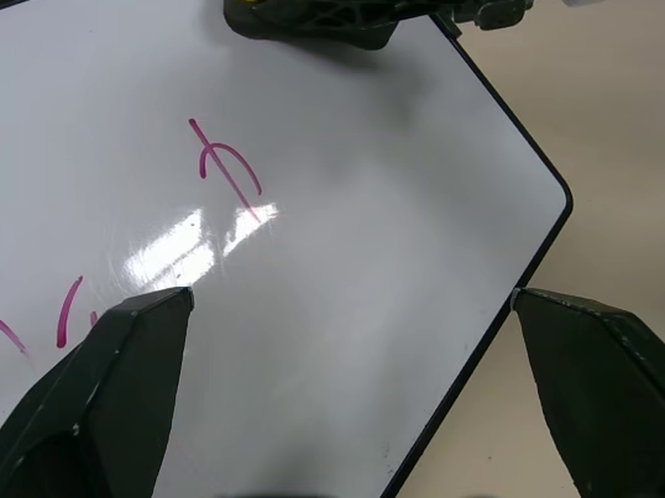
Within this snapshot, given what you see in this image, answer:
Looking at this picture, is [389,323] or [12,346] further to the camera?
[389,323]

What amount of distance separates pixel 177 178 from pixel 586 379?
0.128 meters

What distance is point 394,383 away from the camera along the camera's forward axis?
17.4 centimetres

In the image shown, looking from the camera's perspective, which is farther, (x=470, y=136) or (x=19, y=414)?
(x=470, y=136)

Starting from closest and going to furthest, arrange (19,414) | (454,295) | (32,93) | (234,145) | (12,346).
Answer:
(19,414) → (12,346) → (32,93) → (234,145) → (454,295)

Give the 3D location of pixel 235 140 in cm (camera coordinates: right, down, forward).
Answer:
(-3.5, -3.9, 17.3)

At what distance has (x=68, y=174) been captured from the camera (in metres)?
0.141

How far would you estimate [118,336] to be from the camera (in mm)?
71

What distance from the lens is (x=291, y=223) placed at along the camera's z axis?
6.84 inches

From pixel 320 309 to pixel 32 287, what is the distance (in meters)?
0.088

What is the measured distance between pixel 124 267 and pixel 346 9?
110 millimetres

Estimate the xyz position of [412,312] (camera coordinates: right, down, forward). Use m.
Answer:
(0.030, 0.024, 0.188)

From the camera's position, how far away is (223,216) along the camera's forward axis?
0.529 ft

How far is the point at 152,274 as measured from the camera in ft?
0.472

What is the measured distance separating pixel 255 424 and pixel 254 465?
0.012 meters

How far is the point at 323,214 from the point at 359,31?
6.9cm

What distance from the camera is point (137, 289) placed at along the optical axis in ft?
0.460

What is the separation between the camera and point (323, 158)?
0.190 metres

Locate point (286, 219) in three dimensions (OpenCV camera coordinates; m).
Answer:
(-0.017, -0.010, 0.173)

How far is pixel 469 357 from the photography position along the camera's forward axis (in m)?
0.193

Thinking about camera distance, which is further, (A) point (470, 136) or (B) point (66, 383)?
(A) point (470, 136)

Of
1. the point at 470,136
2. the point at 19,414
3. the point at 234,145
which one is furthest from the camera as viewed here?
the point at 470,136
